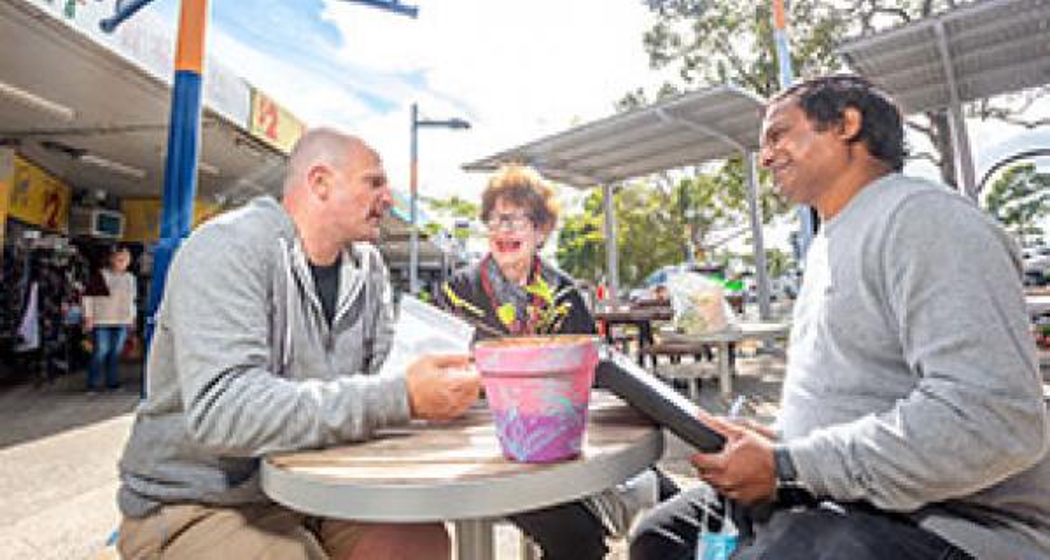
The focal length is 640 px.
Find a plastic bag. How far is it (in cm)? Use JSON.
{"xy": [699, 305], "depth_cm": 307.3}
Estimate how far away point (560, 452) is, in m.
0.94
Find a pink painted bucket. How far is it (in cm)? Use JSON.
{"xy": [538, 392], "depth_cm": 89.9}
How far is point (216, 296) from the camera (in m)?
1.11
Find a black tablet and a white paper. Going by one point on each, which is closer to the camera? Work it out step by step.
Black tablet: at (655, 399), depth ≈ 103.0 cm
White paper: at (426, 335), depth ≈ 121.7 cm
Compare the depths: 103.0 < 121.7
Closer: black tablet
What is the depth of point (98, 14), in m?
3.34
